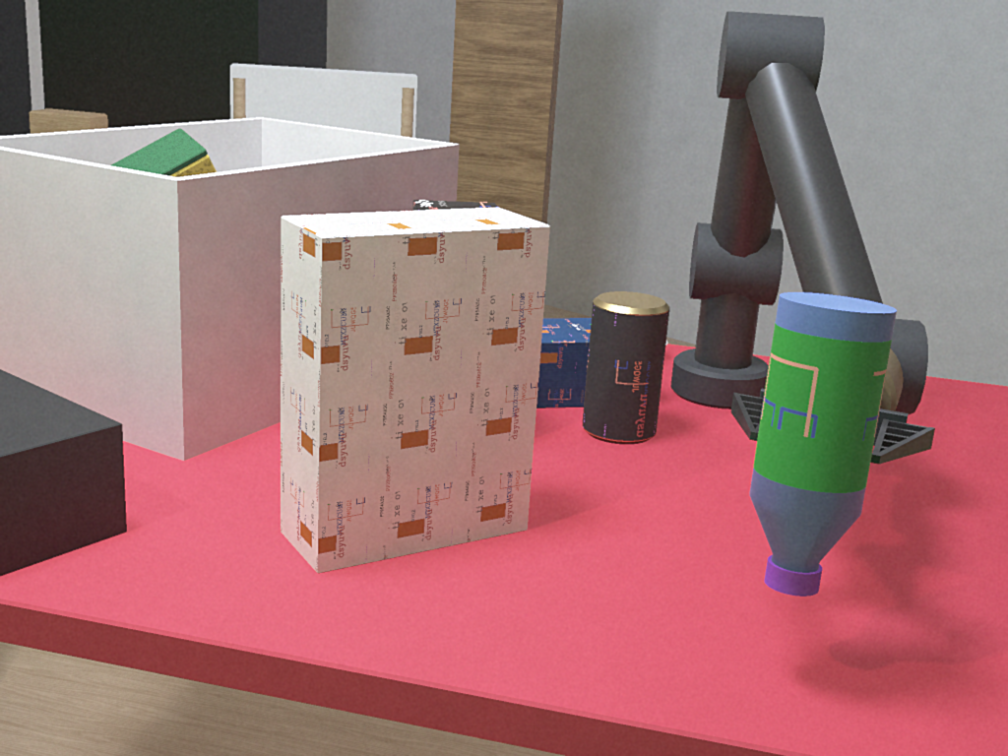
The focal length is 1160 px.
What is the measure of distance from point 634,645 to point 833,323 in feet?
0.76

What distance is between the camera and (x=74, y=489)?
743 mm

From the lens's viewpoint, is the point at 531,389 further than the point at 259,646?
Yes

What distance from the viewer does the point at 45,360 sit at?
0.96 metres

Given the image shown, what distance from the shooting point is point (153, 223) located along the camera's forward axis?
863 mm

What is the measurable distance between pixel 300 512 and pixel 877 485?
1.571 feet

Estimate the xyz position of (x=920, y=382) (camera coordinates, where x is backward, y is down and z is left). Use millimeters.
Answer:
(-859, 3, -310)

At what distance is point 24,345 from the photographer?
3.200 feet

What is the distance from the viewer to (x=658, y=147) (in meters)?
3.71

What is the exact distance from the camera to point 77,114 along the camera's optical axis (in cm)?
231.9

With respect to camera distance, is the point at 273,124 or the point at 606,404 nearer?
the point at 606,404

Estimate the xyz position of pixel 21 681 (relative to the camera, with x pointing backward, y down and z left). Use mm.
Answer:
(-1746, 459, 729)

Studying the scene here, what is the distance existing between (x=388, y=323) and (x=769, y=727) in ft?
1.06

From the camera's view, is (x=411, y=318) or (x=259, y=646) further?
(x=411, y=318)

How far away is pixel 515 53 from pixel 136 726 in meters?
1.54

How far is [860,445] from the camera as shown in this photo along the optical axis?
603 mm

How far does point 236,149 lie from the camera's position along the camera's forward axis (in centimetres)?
124.1
